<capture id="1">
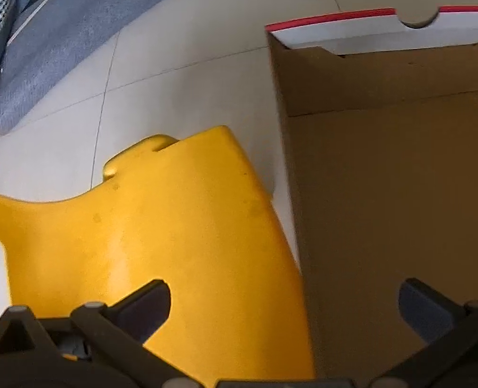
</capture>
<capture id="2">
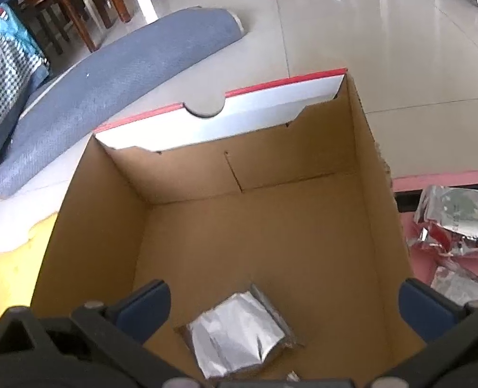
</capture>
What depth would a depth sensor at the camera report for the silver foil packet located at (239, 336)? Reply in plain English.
23.6 centimetres or so.
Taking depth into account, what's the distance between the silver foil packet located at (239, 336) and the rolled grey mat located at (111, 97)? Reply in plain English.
I'd say 97.2 centimetres.
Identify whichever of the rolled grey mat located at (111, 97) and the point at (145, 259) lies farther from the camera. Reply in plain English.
The rolled grey mat located at (111, 97), I'd say.
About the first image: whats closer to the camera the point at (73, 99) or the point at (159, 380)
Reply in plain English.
The point at (159, 380), it seems.
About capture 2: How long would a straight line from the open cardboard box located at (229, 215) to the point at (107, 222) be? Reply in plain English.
11.9 centimetres or so.
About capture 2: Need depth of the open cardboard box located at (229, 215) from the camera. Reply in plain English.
34.5 centimetres or so.
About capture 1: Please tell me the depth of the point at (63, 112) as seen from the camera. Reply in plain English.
77.4 centimetres or so.
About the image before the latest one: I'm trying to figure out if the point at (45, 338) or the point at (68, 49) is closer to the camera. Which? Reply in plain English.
The nearer one is the point at (45, 338).
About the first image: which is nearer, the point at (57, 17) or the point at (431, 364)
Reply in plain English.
The point at (431, 364).
